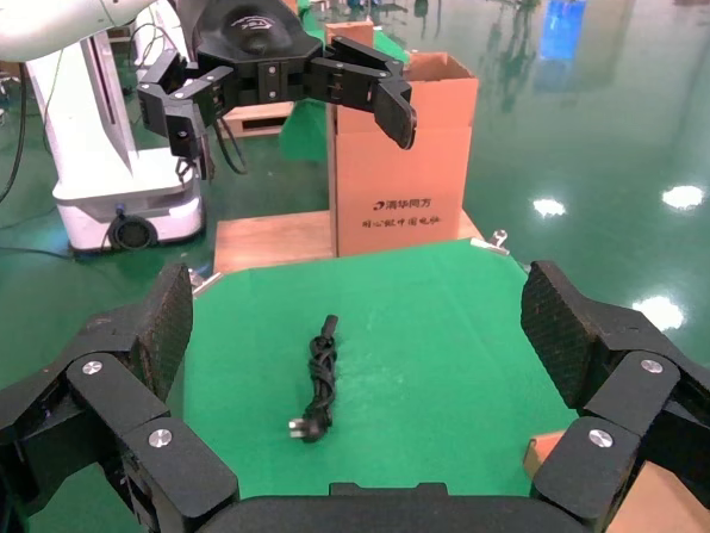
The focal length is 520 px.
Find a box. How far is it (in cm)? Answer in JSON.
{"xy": [396, 186], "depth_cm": 166.9}
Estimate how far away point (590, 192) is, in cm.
251.1
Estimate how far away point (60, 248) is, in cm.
246.6
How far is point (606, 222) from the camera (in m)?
2.302
